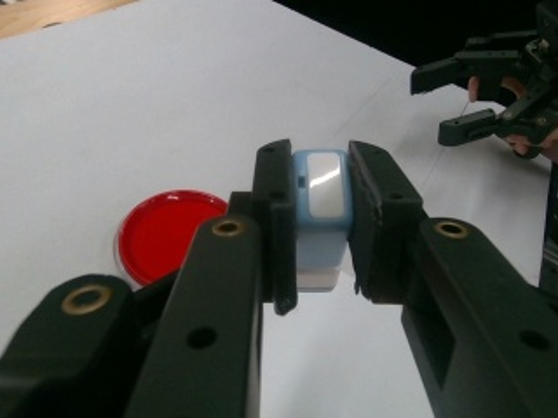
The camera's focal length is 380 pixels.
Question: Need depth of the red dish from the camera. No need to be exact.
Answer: roughly 23 centimeters

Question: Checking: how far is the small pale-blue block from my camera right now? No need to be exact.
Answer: roughly 10 centimeters

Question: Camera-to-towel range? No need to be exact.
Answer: I don't see the towel anywhere in the frame.

